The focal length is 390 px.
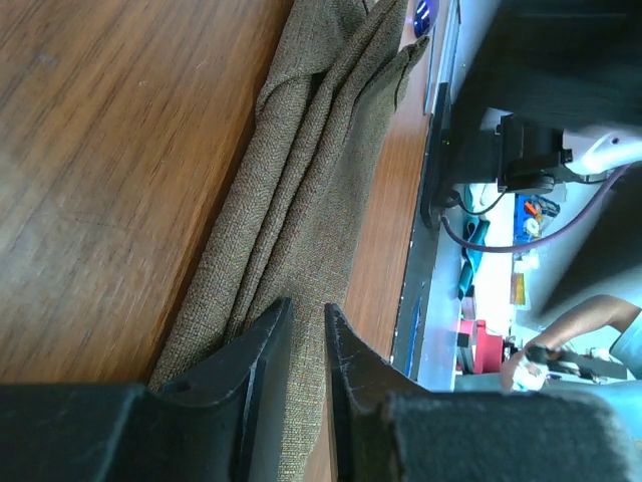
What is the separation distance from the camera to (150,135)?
99 mm

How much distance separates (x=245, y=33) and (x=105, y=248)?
0.087 m

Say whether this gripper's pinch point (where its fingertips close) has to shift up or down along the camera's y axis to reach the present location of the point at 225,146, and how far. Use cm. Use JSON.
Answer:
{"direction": "up", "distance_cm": 5.6}

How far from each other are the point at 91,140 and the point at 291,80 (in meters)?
0.081

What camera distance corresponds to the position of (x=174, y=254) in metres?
0.108

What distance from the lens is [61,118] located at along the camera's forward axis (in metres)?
0.079

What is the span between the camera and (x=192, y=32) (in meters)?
0.110

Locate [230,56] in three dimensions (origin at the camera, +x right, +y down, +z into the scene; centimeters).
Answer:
(-3.1, -6.1, 12.6)

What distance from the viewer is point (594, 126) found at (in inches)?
5.45

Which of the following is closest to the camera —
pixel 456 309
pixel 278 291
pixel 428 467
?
pixel 428 467

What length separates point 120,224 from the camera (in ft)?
0.305

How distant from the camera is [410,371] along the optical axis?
396 mm

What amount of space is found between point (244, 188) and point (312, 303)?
0.184ft

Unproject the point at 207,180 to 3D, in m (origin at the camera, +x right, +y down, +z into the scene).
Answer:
(-0.037, -0.020, 0.119)

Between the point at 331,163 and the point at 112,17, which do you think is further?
the point at 331,163

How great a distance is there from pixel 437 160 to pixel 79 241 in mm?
417

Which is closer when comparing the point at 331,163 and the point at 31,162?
the point at 31,162

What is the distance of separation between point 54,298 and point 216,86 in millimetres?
76

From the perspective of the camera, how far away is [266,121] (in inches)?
5.36

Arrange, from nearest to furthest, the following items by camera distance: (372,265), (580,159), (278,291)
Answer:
1. (278,291)
2. (372,265)
3. (580,159)

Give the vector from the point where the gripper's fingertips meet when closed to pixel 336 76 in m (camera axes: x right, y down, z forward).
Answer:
(0.012, -0.093, 0.012)

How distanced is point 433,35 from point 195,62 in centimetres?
40.9

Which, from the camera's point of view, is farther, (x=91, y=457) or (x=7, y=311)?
(x=7, y=311)

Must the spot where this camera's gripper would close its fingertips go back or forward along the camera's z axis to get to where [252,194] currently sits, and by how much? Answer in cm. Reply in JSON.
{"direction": "back", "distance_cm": 2.2}

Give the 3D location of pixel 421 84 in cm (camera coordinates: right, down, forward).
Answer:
(9.8, -16.5, 40.4)

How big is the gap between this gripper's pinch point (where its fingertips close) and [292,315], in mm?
7

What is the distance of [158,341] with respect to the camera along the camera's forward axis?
10.5 centimetres
